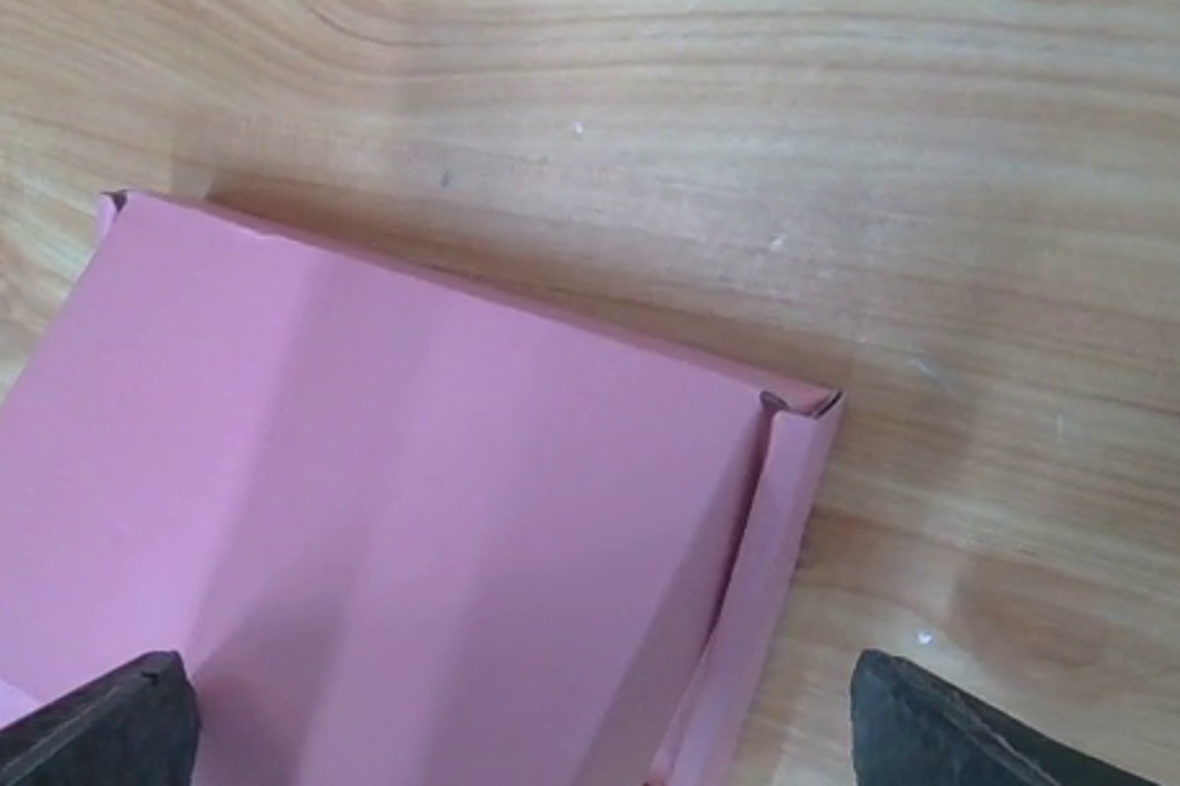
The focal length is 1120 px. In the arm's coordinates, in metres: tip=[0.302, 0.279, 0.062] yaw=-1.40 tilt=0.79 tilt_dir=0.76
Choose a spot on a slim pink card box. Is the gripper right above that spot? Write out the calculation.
Slim pink card box: pixel (343, 478)
Where the gripper would land: (476, 685)
Offset right in the picture ≈ -0.025 m
Offset up in the picture ≈ 0.026 m
Picture right, in the arm's axes = (cos(yaw), sin(yaw)) = (cos(-1.40), sin(-1.40)) = (0.170, -0.985)
Picture up, in the arm's axes = (-sin(yaw), cos(yaw)) = (0.985, 0.170)
Move = offset right · picture right + offset up · picture up = -0.025 · (0.170, -0.985) + 0.026 · (0.985, 0.170) = (0.021, 0.029) m
New position = tip + move = (0.302, 0.279) + (0.021, 0.029) = (0.323, 0.308) m
Length of the move = √(0.021² + 0.029²) = 0.036 m
Lined up (within 0.02 m)? 0.036 ≥ 0.02, so no
